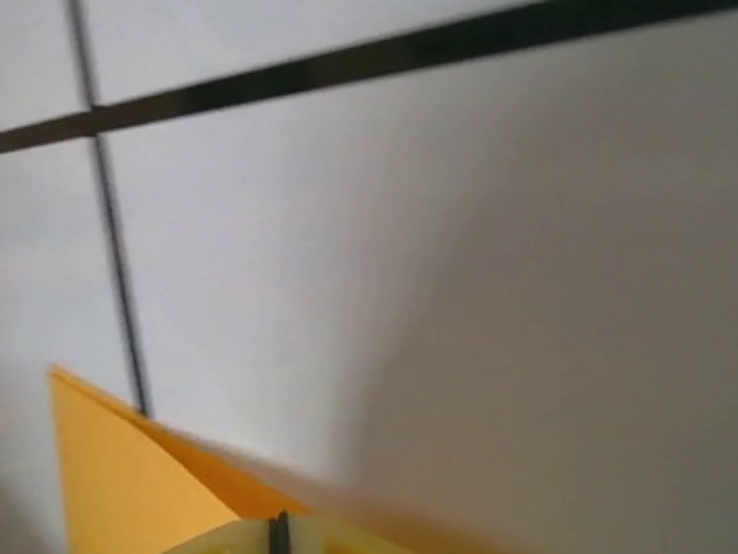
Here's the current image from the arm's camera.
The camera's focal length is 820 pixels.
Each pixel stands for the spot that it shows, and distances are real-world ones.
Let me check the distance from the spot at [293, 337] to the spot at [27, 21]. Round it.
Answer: About 7 cm
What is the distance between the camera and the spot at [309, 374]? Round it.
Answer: About 10 cm
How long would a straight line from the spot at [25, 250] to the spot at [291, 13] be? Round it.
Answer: About 8 cm
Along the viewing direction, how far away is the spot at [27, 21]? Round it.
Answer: About 13 cm
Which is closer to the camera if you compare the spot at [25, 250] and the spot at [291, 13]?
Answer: The spot at [291, 13]
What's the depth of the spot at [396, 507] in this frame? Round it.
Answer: About 9 cm
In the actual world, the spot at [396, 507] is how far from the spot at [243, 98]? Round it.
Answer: About 5 cm
